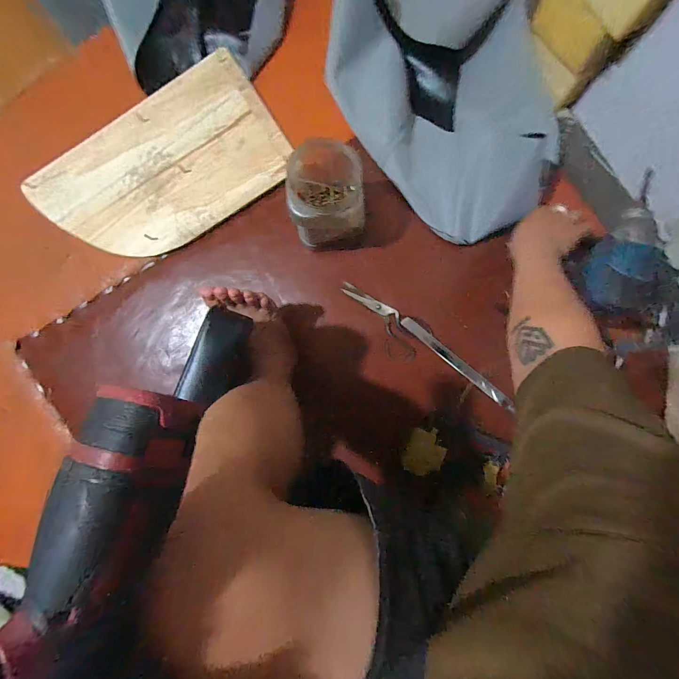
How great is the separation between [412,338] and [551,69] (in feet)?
1.698

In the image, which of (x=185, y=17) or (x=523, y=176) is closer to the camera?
(x=523, y=176)

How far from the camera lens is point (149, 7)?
64.1cm

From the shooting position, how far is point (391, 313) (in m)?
0.631

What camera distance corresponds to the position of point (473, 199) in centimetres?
59.0

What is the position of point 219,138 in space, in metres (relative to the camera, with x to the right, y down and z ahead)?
(-0.244, -0.410, 0.652)

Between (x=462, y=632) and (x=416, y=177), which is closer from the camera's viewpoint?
(x=462, y=632)

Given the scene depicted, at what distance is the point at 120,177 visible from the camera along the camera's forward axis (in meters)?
0.653

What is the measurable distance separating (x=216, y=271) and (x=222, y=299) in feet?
0.704

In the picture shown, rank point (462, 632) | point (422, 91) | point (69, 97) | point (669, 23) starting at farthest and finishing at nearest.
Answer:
point (69, 97) > point (422, 91) > point (669, 23) > point (462, 632)

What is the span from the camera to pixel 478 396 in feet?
1.962

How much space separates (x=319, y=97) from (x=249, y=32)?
18.1 cm

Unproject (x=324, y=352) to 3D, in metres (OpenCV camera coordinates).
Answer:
(-0.031, 0.026, 0.639)

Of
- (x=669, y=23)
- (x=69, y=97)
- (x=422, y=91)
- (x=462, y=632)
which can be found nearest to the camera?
(x=462, y=632)

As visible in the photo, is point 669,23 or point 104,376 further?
point 104,376

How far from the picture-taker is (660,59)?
46.8cm

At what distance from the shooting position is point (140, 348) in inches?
25.69

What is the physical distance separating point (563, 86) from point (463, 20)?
20.8 centimetres

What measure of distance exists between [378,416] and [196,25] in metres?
0.876

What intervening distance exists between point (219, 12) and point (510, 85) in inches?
23.52

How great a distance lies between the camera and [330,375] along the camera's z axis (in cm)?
63.9

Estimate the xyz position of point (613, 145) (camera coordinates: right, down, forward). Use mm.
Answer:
(498, -352, 581)

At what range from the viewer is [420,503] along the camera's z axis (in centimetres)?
57.8
